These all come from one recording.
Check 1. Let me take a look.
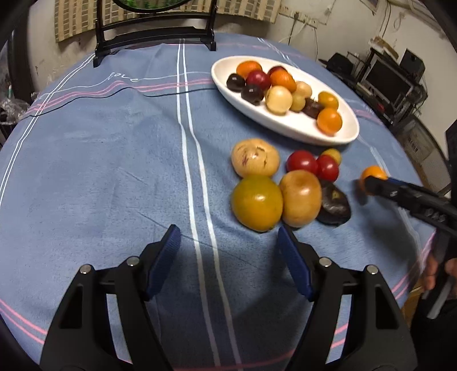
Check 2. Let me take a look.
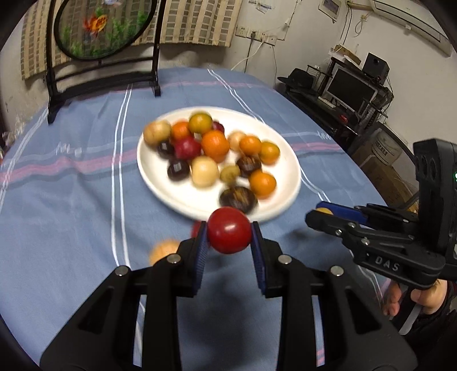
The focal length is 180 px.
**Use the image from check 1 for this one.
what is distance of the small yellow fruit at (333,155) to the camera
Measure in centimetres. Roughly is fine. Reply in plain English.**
It's about 18 centimetres away.

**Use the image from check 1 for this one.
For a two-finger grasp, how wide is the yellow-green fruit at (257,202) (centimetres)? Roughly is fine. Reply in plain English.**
Roughly 4 centimetres.

